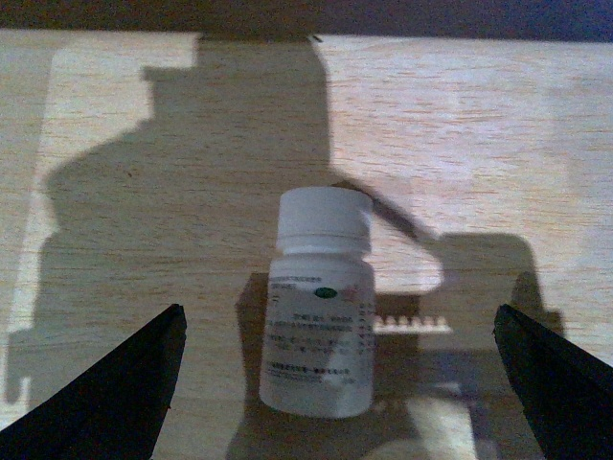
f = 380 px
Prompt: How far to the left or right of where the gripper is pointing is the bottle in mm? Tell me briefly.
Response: Something like 5 millimetres to the left.

